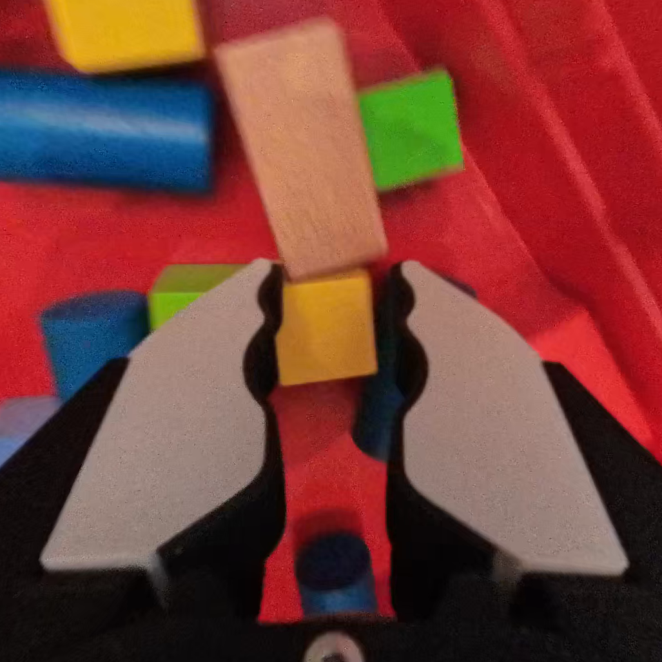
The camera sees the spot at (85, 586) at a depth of 61 millimetres.
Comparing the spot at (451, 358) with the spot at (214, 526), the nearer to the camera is the spot at (214, 526).
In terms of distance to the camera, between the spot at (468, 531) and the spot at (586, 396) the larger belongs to the spot at (586, 396).
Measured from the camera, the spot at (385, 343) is 159 millimetres away.
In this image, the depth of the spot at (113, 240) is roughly 162 millimetres.
